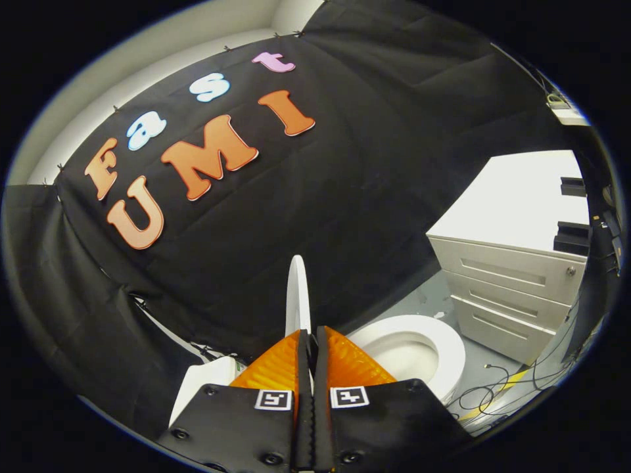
(1) Could you work out the distance between the spot at pixel x=156, y=188 and the spot at pixel x=382, y=197?
[A] 1.126 m
[B] 0.558 m
Solution: [A]
(2) How far apart are the spot at pixel x=411, y=299 and the spot at pixel x=267, y=241 in real space, point to point?
[A] 1.785 m
[B] 6.565 m
[C] 0.931 m
[D] 3.423 m
Solution: [C]
(3) depth from camera for the spot at pixel x=156, y=188
[A] 0.784 m
[B] 1.640 m
[C] 3.432 m
[D] 0.374 m
Solution: [A]
(4) Which is closer: the spot at pixel x=145, y=205, the spot at pixel x=382, y=197?
[A] the spot at pixel x=145, y=205
[B] the spot at pixel x=382, y=197
Solution: [A]
(5) In terms of distance to the camera, which is greater: the spot at pixel x=135, y=209 or the spot at pixel x=411, y=299?
[A] the spot at pixel x=135, y=209
[B] the spot at pixel x=411, y=299
Solution: [B]
(6) From the camera, how far is the spot at pixel x=267, y=241?
[A] 0.991 m
[B] 0.619 m
[C] 0.386 m
Solution: [A]
